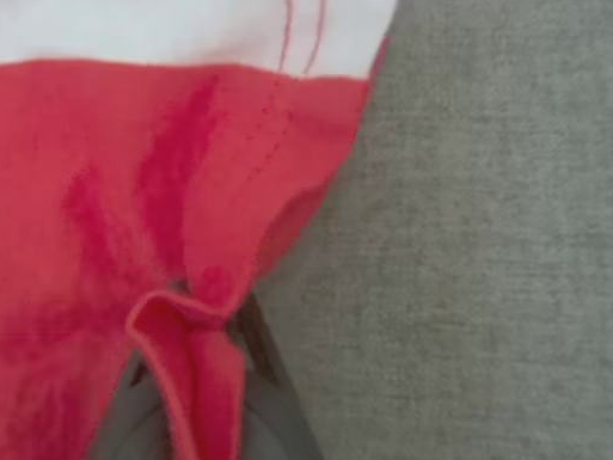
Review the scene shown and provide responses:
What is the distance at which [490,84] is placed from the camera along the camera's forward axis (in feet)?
0.384

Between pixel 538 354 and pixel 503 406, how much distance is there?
0.011 m

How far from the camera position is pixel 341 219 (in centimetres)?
11.0

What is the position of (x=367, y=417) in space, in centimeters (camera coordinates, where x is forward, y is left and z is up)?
(10.0, -1.1, -3.2)

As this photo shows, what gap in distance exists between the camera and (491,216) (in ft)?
0.358

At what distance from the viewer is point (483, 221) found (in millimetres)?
109

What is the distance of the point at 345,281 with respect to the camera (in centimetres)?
10.7

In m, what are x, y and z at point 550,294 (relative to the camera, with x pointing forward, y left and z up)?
(0.105, -0.041, -0.011)

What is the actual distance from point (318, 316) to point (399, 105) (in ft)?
0.141

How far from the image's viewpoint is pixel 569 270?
106 millimetres

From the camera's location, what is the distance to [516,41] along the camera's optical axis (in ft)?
0.391

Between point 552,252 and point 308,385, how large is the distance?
47 mm

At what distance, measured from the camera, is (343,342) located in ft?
0.341

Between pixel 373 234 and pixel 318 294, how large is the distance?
1.5 cm

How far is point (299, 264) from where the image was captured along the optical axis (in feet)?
0.355

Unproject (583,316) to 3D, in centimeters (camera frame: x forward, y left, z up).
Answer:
(10.3, -4.6, -1.5)
